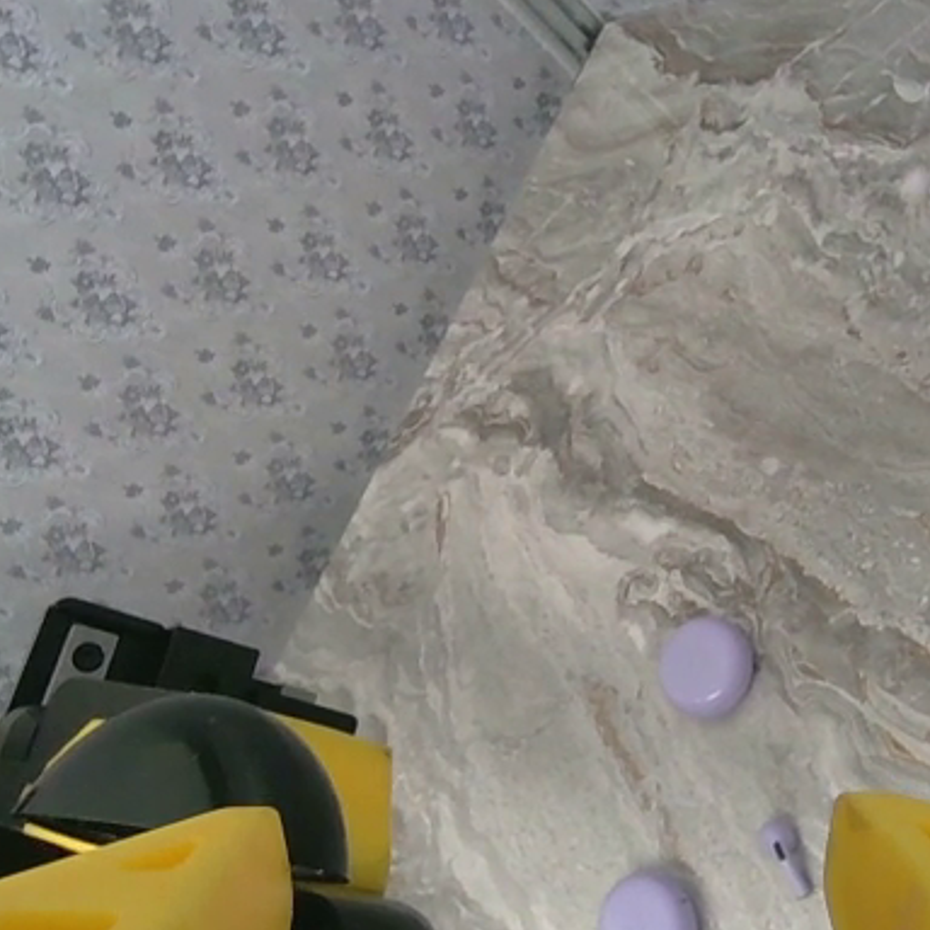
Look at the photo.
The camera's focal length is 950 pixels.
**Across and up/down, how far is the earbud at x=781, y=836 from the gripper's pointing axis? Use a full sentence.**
The alignment correction needed for the earbud at x=781, y=836 in the gripper frame is 0.101 m right and 0.236 m down.

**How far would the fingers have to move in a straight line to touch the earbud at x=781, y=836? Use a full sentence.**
The gap between the jaw tips and the earbud at x=781, y=836 is about 0.346 m.

